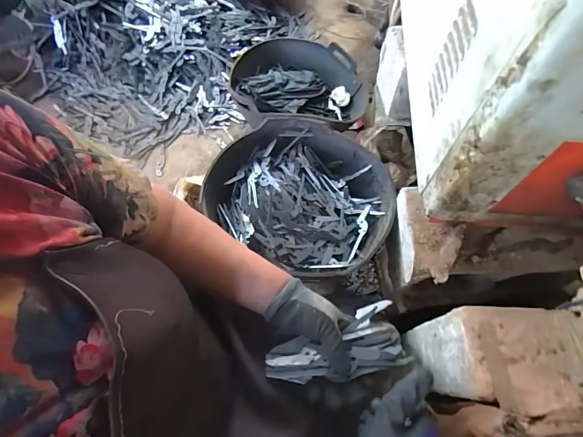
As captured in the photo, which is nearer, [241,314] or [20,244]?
[20,244]

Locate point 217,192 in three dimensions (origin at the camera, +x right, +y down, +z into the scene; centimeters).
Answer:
(-17.1, -6.0, 79.1)

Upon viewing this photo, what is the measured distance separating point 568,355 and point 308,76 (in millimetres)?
1099

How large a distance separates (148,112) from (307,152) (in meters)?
0.797

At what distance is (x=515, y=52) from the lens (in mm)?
361

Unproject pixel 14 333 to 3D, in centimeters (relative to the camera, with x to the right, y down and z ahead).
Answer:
(-15.2, 6.4, 18.9)

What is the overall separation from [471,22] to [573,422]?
525 mm

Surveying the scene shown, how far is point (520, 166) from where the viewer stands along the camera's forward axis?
1.473 feet

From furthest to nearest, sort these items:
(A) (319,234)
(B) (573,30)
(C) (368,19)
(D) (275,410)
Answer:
(C) (368,19) → (A) (319,234) → (D) (275,410) → (B) (573,30)

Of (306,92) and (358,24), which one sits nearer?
(306,92)

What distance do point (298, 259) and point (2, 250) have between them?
0.562m

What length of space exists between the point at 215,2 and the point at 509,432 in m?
1.947

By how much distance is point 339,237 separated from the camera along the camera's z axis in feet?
2.524

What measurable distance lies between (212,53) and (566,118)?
4.648ft

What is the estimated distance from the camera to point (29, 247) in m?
0.203

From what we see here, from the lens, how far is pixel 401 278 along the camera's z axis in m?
0.698

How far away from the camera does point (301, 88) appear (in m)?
1.174

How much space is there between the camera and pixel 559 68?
321 mm

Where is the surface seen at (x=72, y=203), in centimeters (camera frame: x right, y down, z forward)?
(-15.6, -1.1, 24.5)

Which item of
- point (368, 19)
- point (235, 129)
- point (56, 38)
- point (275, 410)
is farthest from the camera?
point (368, 19)

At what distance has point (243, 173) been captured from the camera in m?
0.837

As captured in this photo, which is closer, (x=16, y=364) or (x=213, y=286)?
(x=16, y=364)

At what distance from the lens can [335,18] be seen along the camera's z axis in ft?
5.833
